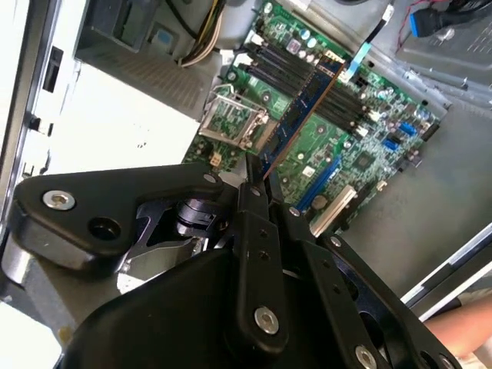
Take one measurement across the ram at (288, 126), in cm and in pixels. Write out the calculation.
True size ≈ 5.5 cm
Opposite edges: (263, 164), (334, 60)
Size in the image = sqrt((334 - 263)^2 + (164 - 60)^2) = 126 px
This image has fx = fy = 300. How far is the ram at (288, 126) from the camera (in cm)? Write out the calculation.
Distance = focal length * true size / size in the image = 300 * 5.5 / 126 = 13.1 cm
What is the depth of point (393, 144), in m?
0.36
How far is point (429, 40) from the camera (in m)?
0.28
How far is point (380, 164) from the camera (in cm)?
37.8
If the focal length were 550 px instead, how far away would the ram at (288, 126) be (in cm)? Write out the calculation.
Distance = focal length * true size / size in the image = 550 * 5.5 / 126 = 24.0 cm
